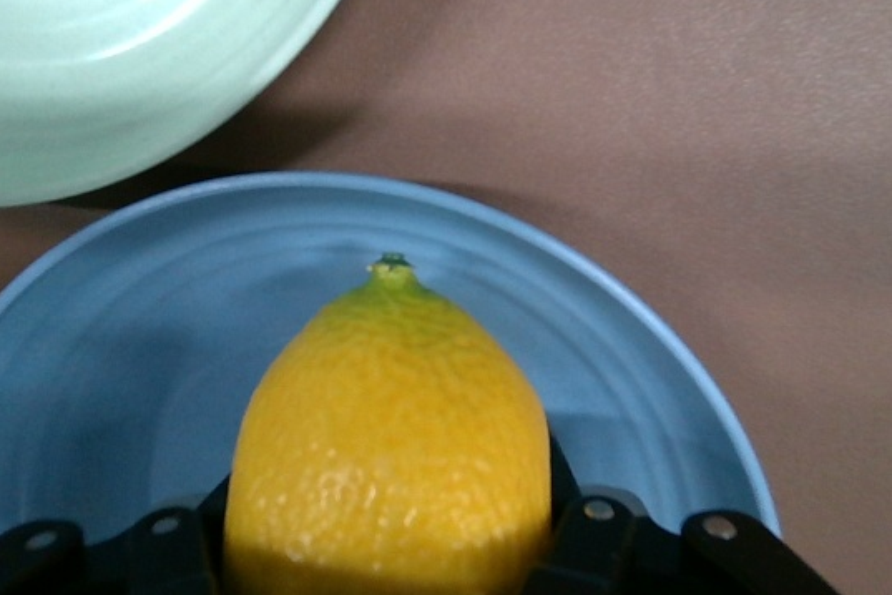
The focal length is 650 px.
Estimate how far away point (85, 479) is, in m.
0.153
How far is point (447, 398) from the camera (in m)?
0.104
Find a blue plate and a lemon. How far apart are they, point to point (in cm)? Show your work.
Blue plate: pixel (88, 401), depth ~ 14.7 cm
Lemon: pixel (391, 479), depth ~ 9.5 cm
Difference in the image plane ~ 7.5 cm
Depth difference = 14.7 - 9.5 = 5.2 cm
Straight-line distance = sqrt(difference in the image plane**2 + depth difference**2) = sqrt(7.5**2 + 5.2**2) = 9.1 cm
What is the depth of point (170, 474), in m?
0.160
